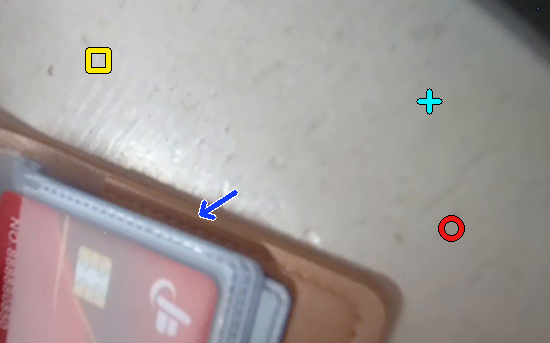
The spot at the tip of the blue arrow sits 9.3 cm from the camera.
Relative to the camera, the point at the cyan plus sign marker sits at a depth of 7.9 cm.
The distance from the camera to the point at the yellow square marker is 9.4 cm.
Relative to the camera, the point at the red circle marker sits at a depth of 8.1 cm.
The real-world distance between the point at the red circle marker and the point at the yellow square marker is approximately 7.1 cm.
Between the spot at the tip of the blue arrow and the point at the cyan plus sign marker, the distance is 4.3 cm.
